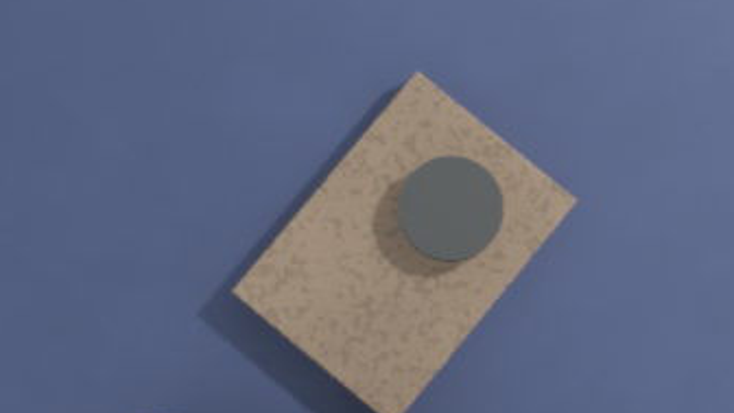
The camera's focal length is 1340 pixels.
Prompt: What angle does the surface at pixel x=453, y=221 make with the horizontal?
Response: ~0 deg

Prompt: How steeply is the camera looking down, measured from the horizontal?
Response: ~83 deg

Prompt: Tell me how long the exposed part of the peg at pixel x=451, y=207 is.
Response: ~0.007 metres

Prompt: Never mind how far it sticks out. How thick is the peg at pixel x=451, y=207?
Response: ~0.033 metres

